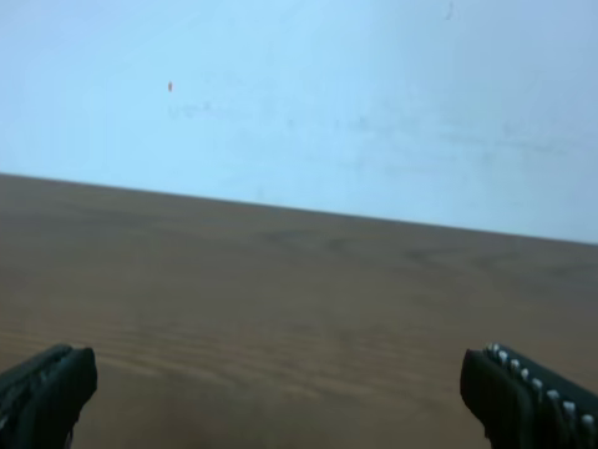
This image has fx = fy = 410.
Prompt: How far from the camera would you say the spot at pixel (x=451, y=70) is?
Options: 54.8 centimetres | 32.3 centimetres
Response: 54.8 centimetres

Prompt: How far does the camera sit from the spot at pixel (x=52, y=91)?
Options: 19.7 centimetres | 58.0 centimetres | 33.8 centimetres
Response: 58.0 centimetres

Prompt: From the camera's point of view, is the spot at pixel (x=62, y=256) or the spot at pixel (x=464, y=420) farther away?
Options: the spot at pixel (x=464, y=420) | the spot at pixel (x=62, y=256)
Response: the spot at pixel (x=62, y=256)

Prompt: Work out how far the spot at pixel (x=241, y=137) is from the camera's viewpoint.
Options: 103.7 centimetres | 60.0 centimetres
Response: 60.0 centimetres

Prompt: how far apart the spot at pixel (x=451, y=70) and the spot at pixel (x=52, y=91)
Options: 136.9 centimetres | 88.2 centimetres | 56.9 centimetres | 212.3 centimetres
Response: 56.9 centimetres

